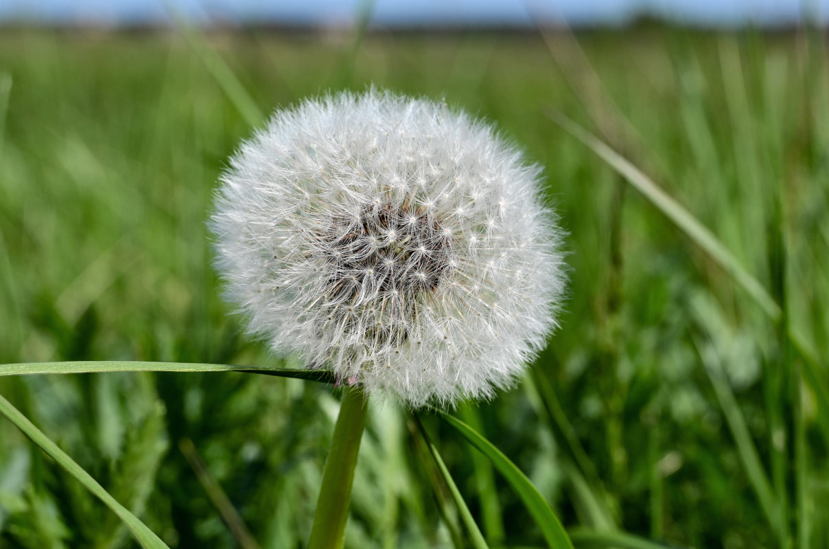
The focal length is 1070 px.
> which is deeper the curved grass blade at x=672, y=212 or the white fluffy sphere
curved grass blade
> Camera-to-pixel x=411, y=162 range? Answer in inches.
5.2
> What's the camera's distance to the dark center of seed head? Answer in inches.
5.1
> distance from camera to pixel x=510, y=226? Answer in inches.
5.3
